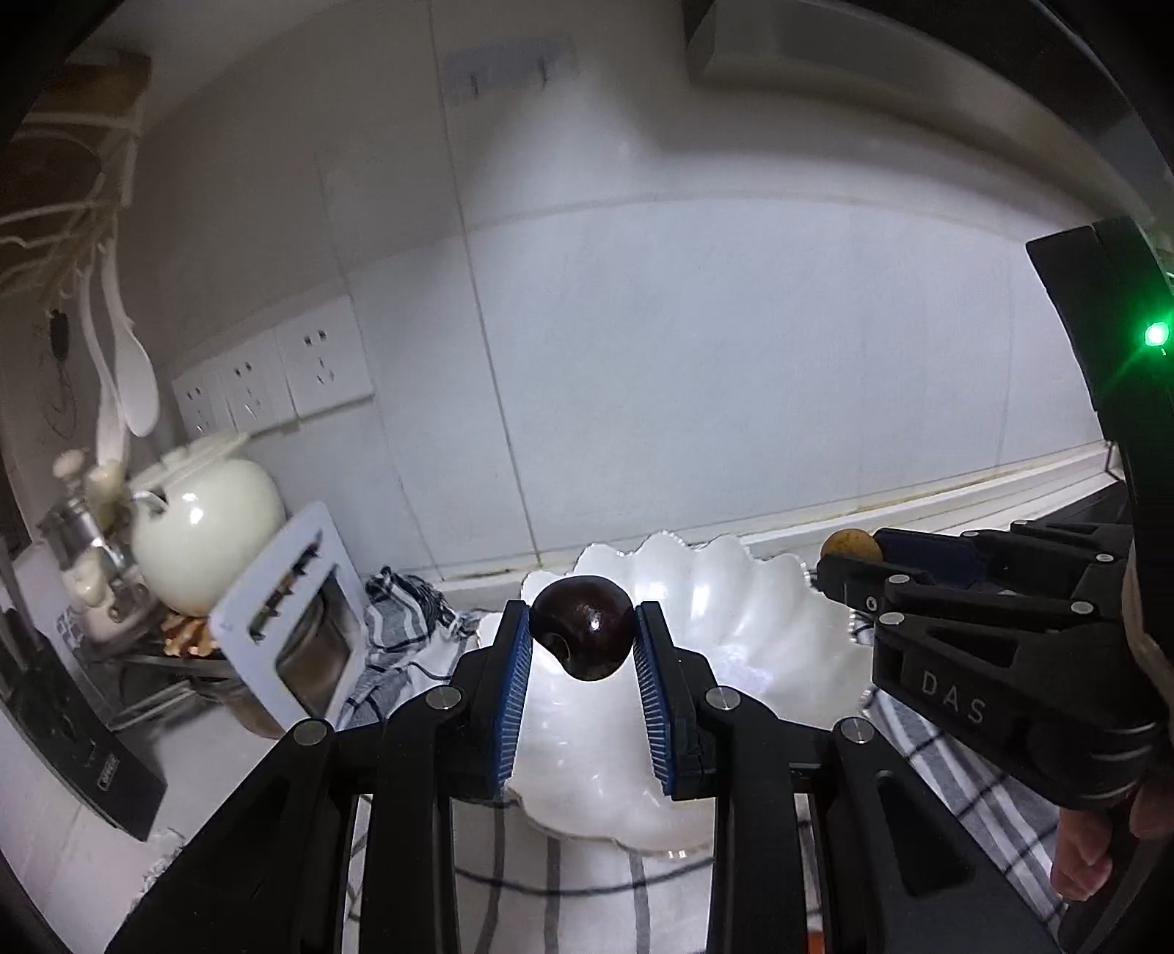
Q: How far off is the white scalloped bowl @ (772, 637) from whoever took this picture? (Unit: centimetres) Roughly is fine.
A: 33 centimetres
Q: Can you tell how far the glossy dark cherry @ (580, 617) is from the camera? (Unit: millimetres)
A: 111 millimetres
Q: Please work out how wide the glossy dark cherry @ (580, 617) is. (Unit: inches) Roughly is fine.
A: 1 inch
